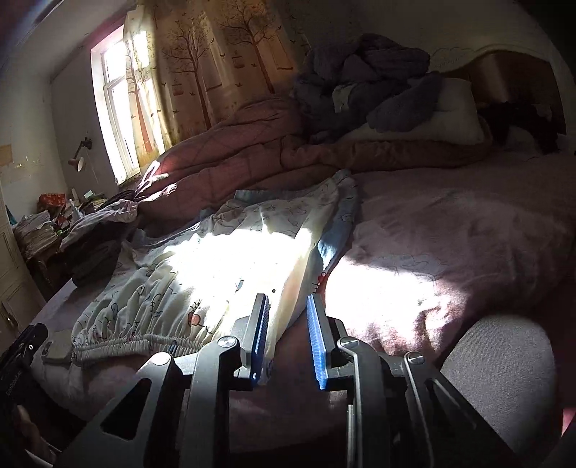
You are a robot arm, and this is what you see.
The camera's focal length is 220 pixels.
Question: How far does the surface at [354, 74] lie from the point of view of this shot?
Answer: 476 millimeters

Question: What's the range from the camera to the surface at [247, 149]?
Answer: 591 millimeters

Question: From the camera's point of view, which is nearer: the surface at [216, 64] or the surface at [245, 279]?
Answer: The surface at [245, 279]

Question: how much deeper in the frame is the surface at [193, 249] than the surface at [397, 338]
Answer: 213 millimeters

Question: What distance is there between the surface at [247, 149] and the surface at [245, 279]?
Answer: 498 millimeters

